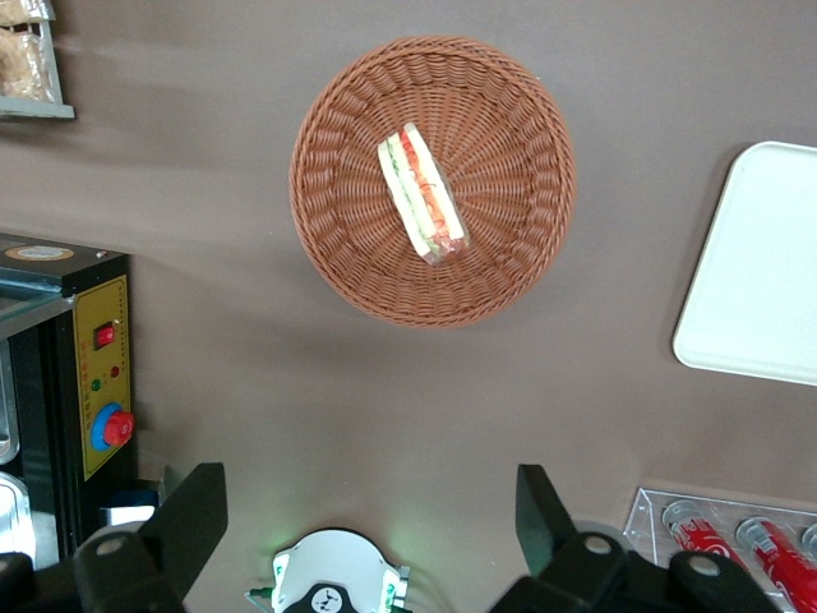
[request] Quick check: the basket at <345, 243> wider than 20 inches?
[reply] No
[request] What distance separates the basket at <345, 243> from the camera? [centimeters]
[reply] The camera is 56.9 centimeters from the basket at <345, 243>.
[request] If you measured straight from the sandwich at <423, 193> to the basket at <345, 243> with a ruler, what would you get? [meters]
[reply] Close to 0.136 meters.
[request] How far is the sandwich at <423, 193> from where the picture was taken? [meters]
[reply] About 0.470 meters.
